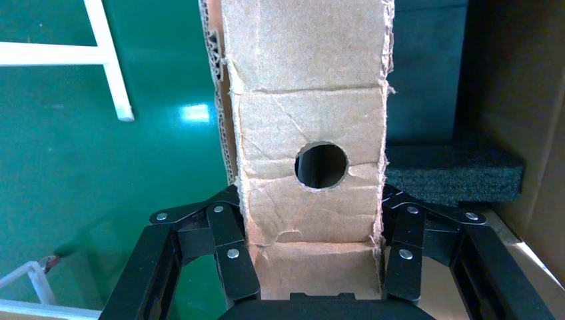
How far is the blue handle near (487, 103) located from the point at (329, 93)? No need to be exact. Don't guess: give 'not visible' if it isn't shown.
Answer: not visible
Is the point at (358, 97) less than 5 centimetres away from where the picture was taken?
Answer: no
Distance of the black foam block from the lens? No need to be exact. Don't guess: give 'not visible' if it isn't shown.
Answer: 33 centimetres
Guess how far the point at (18, 173) is from the lens. No need to be exact.
Answer: 174 centimetres
